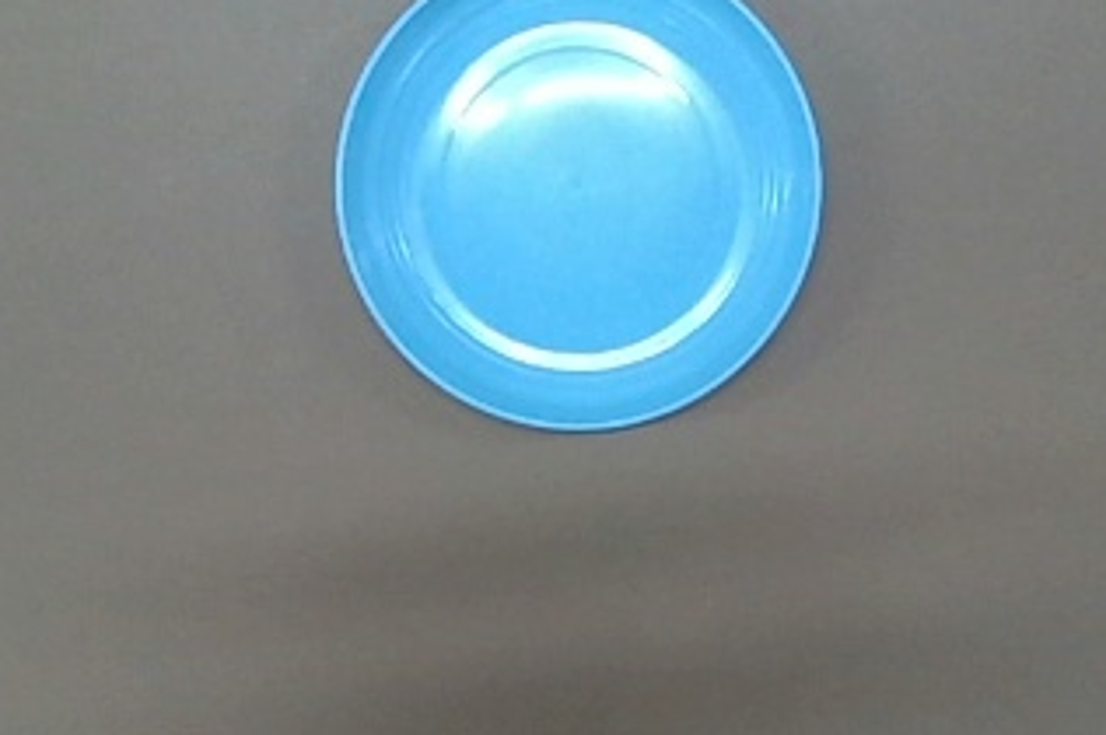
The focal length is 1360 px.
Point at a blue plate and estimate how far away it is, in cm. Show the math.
Position in the image: (579, 183)
Endpoints: (337, 185), (820, 185)
Size in pixels = 820 - 337 = 483 px
Actual size ≈ 19.6 cm
Distance from the camera = focal length · actual size / size in pixels = 1360 · 19.6 / 483 = 55.2 cm
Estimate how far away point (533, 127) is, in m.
0.56
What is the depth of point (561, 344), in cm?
57.5
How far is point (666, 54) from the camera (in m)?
0.56
